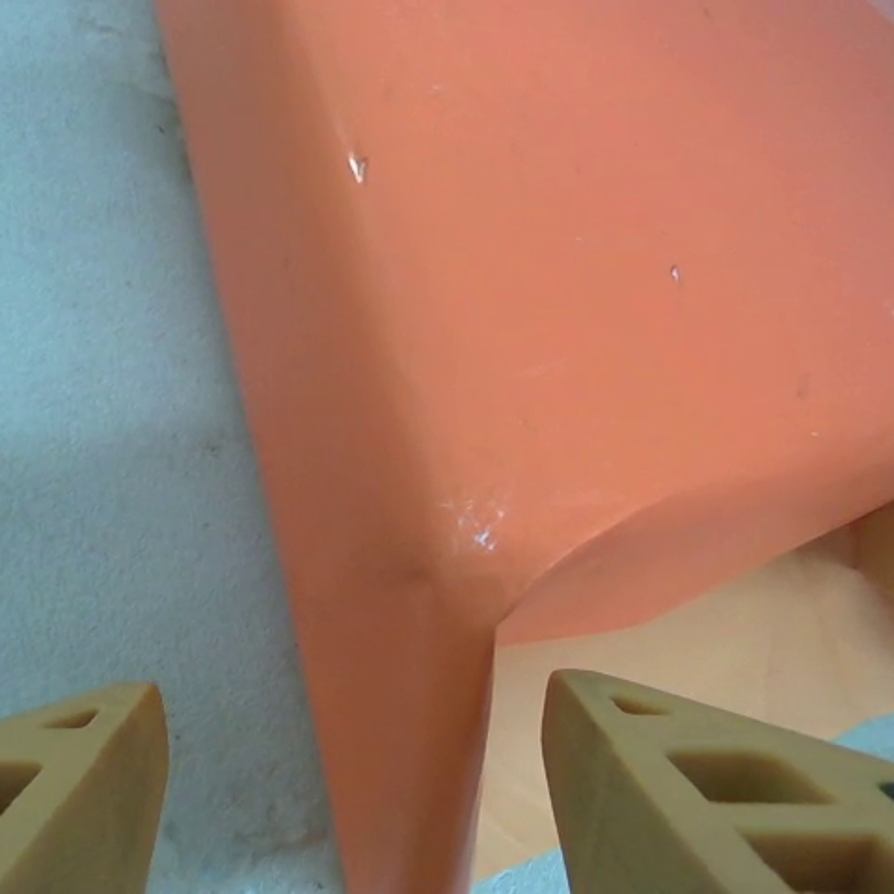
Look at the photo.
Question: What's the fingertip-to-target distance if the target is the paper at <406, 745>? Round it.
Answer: roughly 2 cm

